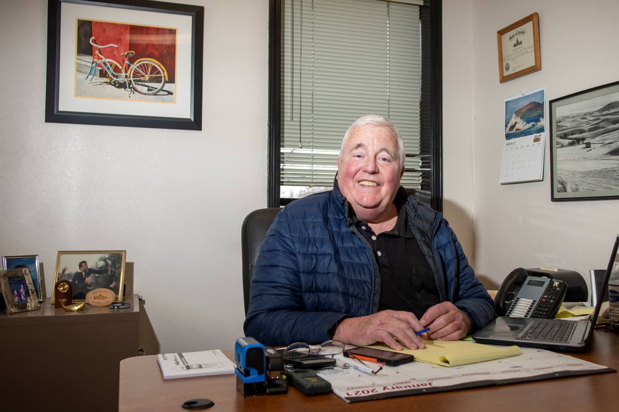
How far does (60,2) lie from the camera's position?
2191 millimetres

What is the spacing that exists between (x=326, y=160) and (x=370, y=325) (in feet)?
5.25

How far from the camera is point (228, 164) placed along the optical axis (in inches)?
95.5

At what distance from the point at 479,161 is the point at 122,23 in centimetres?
199

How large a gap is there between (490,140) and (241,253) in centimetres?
148

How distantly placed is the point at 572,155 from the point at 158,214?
188 centimetres

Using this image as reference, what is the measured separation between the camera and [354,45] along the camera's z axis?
2.70 meters

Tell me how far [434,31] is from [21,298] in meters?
2.42

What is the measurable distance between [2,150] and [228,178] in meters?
0.98

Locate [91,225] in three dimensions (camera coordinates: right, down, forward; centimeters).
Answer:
(-99, 9, 222)

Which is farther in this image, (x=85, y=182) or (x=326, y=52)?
(x=326, y=52)

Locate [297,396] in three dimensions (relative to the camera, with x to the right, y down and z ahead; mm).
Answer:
(-20, 314, 808)

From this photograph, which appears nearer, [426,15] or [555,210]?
[555,210]

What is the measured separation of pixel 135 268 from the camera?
7.46 feet

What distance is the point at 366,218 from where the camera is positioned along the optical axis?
1.68 metres

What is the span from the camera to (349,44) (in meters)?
2.70

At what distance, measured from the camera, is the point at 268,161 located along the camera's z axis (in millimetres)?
2463

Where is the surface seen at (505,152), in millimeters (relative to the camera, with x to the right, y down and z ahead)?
(1027, -279, 2570)

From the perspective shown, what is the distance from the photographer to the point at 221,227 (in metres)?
2.41

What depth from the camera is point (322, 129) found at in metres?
2.64

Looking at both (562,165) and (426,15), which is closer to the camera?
(562,165)
